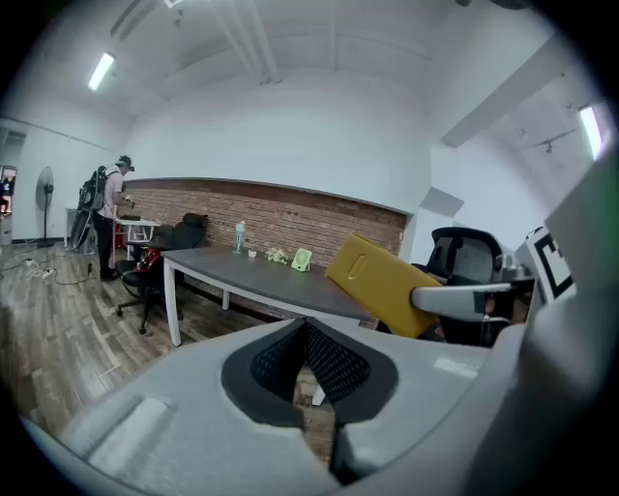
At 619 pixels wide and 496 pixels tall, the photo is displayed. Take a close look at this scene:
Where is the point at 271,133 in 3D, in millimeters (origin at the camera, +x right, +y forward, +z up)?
(-385, 1268, 1172)

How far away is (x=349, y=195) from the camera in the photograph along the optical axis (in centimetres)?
122.8

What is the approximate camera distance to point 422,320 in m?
0.14

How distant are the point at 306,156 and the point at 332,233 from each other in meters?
0.79

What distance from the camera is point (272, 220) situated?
146.6 centimetres

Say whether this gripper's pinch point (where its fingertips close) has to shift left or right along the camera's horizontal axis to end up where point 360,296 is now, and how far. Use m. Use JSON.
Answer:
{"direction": "right", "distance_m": 0.062}

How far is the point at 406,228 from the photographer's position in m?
1.29

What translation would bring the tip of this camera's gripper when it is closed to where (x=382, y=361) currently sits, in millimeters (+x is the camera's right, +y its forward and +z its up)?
(26, -58, 1)

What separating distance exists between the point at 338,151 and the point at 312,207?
23.26 inches

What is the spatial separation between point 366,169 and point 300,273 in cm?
108.8

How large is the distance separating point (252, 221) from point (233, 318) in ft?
3.60

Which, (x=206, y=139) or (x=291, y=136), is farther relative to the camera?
(x=206, y=139)

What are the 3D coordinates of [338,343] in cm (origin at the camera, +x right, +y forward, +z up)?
(1.7, 7.0, -5.3)

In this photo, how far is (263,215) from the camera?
4.834 feet

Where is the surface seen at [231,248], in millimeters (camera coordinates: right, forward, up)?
(-760, 1347, -23)

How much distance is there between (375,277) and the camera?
0.18 meters

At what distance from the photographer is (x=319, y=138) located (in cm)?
122.0

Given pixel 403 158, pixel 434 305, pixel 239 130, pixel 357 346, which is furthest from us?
pixel 239 130

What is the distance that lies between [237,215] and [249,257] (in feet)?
2.04

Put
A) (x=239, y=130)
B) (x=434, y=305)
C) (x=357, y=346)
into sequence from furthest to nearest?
(x=239, y=130), (x=434, y=305), (x=357, y=346)

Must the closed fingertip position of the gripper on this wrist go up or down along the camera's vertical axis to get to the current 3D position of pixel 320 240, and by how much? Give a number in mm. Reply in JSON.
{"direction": "up", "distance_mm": 107}

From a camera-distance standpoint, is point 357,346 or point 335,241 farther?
point 335,241

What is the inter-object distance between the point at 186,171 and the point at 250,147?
3.124 ft

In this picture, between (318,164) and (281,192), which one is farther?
(281,192)

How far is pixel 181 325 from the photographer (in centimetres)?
102.9

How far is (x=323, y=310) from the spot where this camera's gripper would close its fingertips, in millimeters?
550

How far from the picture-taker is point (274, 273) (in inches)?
35.80
